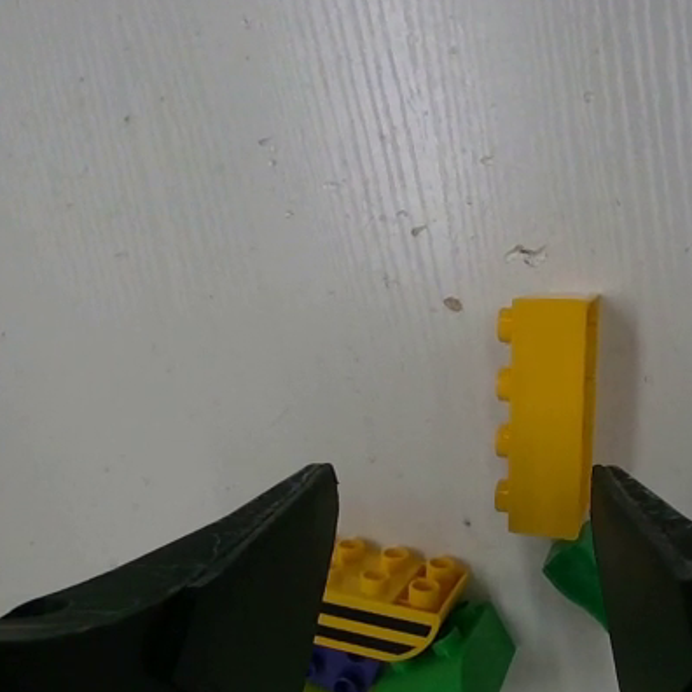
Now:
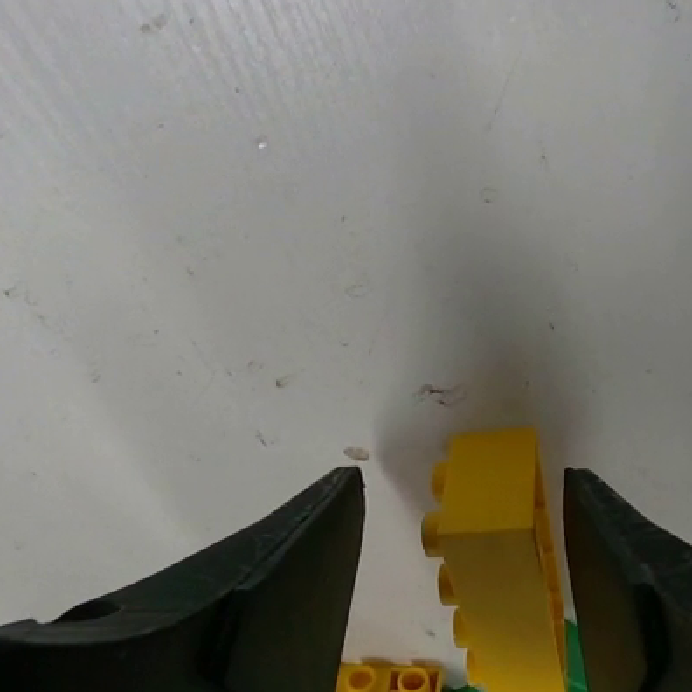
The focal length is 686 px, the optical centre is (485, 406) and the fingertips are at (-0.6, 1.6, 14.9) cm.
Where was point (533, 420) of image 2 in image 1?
[594, 286]
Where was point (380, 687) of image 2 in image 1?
[408, 563]
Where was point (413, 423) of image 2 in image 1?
[502, 279]
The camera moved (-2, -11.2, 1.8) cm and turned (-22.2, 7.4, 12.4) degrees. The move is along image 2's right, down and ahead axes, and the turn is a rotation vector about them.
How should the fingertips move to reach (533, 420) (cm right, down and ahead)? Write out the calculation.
Same point in image 1: (594, 286)
Lens distortion: small
Corrected for the turn = (594, 286) rotated by (22.2, -7.4, -12.4) degrees = (450, -35)
Parallax in y = -35 − 420 = -455 px
Pixels from centre = -35 − 406 = -441 px
Depth = (focal length × move down − pixels from centre × move ahead) / parallax = (686 × (-11.2) − (-441) × 1.8) / (-455) = (-7683.2 − (-793.8)) / (-455) = -6889.4 / (-455) = 15.1 cm
Right of the camera = (x − centre x) × depth / focal length = (533 − 485) × 15.1 / 686 = 1.1 cm
Down from the camera = (y − centre y) × depth / focal length = (420 − 406) × 15.1 / 686 = 0.3 cm
Offset = (right, down, depth) − fingertips = (1.1, 0.3, 15.1) − (-0.6, 1.6, 14.9) = (1.7, -1.3, 0.2) cm
Between the fingers? maybe
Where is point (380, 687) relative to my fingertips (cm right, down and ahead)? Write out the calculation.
Same point in image 1: (408, 563)
Lens distortion: small
Corrected for the turn = (408, 563) rotated by (22.2, -7.4, -12.4) degrees = (325, 319)
Parallax in y = 319 − 687 = -368 px
Pixels from centre = 319 − 406 = -87 px
Depth = (focal length × move down − pixels from centre × move ahead) / parallax = (686 × (-11.2) − (-87) × 1.8) / (-368) = (-7683.2 − (-156.6)) / (-368) = -7526.6 / (-368) = 20.5 cm
Right of the camera = (x − centre x) × depth / focal length = (380 − 485) × 20.5 / 686 = -3.1 cm
Down from the camera = (y − centre y) × depth / focal length = (687 − 406) × 20.5 / 686 = 8.4 cm
Offset = (right, down, depth) − fingertips = (-3.1, 8.4, 20.5) − (-0.6, 1.6, 14.9) = (-2.5, 6.8, 5.6) cm
Between the fingers? no
